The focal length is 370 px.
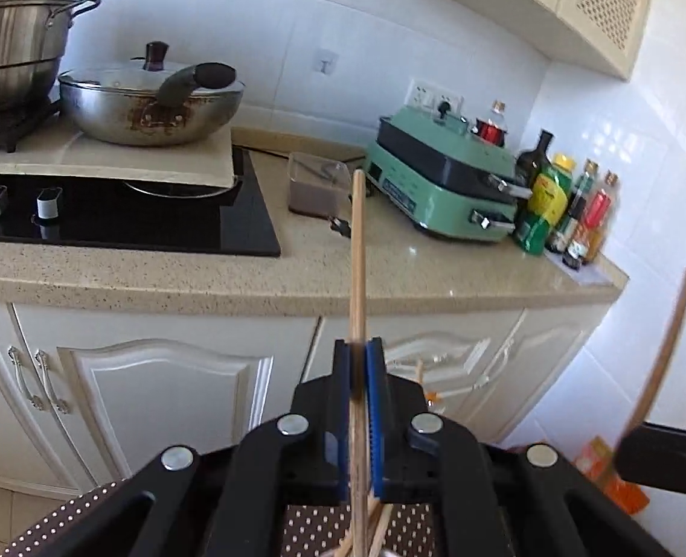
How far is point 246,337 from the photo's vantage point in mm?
433

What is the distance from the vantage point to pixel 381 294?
458 millimetres

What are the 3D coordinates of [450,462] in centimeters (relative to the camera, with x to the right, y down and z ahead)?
(2.1, 3.8, 6.6)

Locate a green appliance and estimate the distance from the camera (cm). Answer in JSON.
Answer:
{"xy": [442, 180], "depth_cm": 59.0}

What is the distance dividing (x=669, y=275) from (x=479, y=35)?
2.615ft

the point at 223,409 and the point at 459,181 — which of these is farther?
the point at 459,181

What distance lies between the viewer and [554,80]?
0.90m

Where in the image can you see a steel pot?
(4, 41)

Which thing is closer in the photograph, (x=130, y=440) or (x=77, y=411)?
(x=77, y=411)

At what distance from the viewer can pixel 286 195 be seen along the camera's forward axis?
62.7cm

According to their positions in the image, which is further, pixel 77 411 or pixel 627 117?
pixel 627 117

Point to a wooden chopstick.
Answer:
[357,264]

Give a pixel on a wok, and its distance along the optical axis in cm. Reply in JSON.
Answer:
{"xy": [152, 107], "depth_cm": 36.3}

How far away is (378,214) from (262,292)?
1.117ft

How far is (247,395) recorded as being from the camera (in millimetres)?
508

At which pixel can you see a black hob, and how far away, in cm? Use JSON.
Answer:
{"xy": [110, 216], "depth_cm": 41.4}

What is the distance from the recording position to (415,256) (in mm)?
570

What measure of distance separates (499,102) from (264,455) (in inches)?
37.96

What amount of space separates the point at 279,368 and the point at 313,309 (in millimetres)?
117

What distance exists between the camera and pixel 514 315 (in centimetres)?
60.5

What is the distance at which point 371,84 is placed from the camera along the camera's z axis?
32.35 inches

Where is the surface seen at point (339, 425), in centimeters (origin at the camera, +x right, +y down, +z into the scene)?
(-0.1, 3.4, 8.0)
